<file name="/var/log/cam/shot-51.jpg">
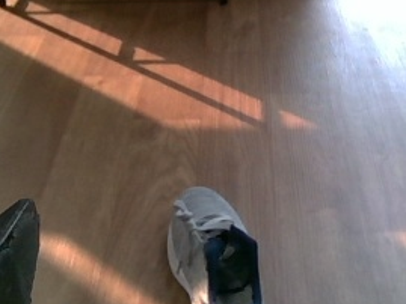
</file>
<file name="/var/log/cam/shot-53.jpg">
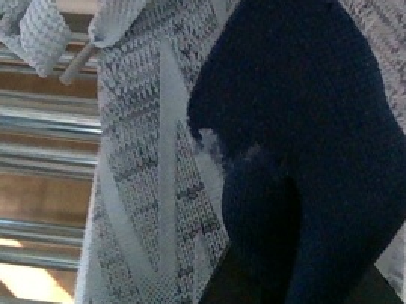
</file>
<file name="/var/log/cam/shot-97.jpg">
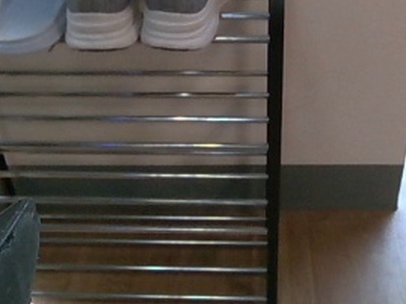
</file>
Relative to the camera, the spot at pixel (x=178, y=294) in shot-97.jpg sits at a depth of 1024 mm.
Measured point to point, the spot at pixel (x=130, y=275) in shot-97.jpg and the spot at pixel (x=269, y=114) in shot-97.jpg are 438 mm apart.
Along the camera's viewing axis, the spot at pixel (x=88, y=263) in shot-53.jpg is 115 mm out.
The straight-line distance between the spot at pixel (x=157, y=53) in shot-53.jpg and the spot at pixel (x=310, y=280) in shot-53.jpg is 57 mm.
